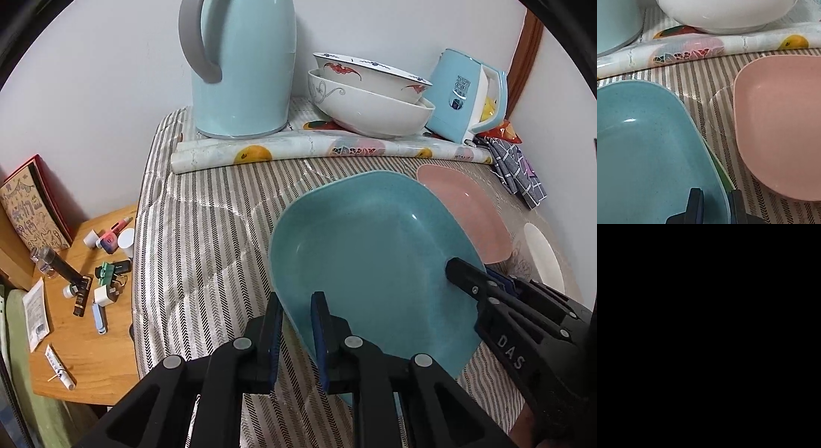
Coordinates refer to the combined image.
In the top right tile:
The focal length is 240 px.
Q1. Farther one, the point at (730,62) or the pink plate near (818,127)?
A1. the point at (730,62)

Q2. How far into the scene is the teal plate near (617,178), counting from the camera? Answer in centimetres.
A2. approx. 14.6 centimetres

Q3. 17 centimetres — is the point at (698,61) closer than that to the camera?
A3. no

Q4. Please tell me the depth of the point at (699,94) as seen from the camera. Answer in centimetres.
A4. approx. 23.2 centimetres

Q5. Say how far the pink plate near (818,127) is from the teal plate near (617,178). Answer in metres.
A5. approx. 0.168 metres

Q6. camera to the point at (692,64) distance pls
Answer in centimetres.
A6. approx. 26.4 centimetres

